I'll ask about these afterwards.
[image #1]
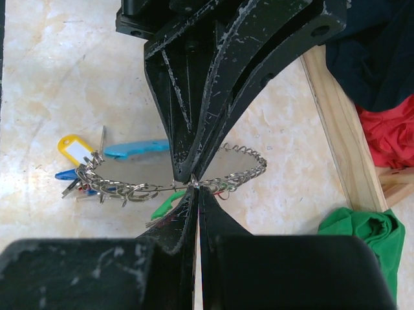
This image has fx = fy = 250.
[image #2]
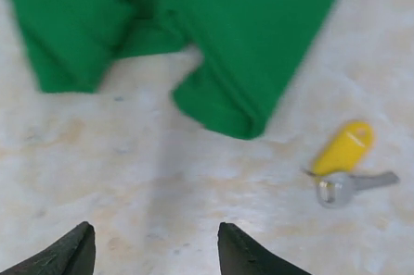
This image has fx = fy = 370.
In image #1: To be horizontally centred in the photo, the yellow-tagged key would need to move right.
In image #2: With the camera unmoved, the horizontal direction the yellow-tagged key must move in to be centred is left.
